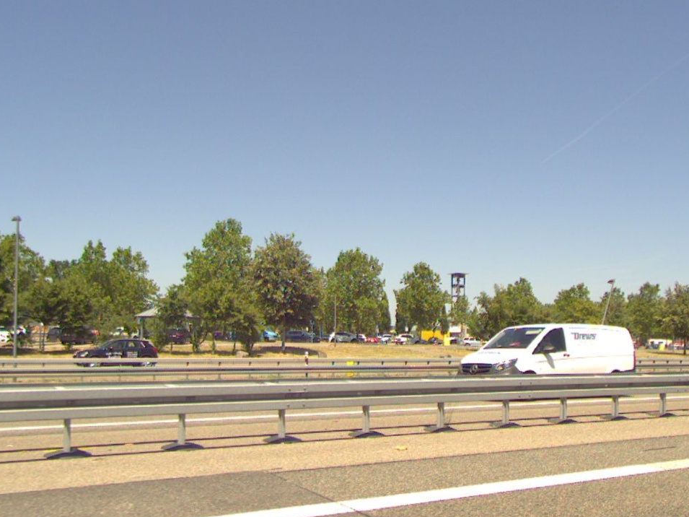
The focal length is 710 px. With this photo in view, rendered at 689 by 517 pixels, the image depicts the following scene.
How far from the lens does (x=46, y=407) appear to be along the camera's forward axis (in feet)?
23.2

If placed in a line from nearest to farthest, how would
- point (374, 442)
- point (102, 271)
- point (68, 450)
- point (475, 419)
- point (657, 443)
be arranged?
point (68, 450)
point (374, 442)
point (657, 443)
point (475, 419)
point (102, 271)

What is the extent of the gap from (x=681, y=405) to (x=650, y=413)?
222 centimetres

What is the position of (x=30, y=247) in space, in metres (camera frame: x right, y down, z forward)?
(-26.13, -0.90, 58.08)

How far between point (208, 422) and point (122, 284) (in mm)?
68004

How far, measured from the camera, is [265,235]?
48.9 metres

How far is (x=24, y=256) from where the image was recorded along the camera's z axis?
191 feet

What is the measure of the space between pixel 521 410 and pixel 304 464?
6691mm

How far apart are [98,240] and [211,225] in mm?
11525

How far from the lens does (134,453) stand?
7227 millimetres

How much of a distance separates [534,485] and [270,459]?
260 cm

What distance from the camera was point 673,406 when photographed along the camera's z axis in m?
13.7

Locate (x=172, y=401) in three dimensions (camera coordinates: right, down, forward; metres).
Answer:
(-1.94, 1.54, 7.82)

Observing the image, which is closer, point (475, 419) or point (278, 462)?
point (278, 462)

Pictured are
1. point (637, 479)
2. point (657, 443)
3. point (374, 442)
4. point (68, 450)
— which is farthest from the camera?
point (657, 443)

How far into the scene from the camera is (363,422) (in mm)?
9713

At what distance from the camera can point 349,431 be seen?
370 inches

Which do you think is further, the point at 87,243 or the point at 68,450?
the point at 87,243

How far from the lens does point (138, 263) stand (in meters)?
77.2

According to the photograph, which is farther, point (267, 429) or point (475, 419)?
point (475, 419)

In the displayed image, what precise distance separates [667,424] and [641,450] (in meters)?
2.61

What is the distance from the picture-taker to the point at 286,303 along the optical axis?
4833cm

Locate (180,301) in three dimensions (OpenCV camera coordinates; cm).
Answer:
(-1044, 260, 4431)
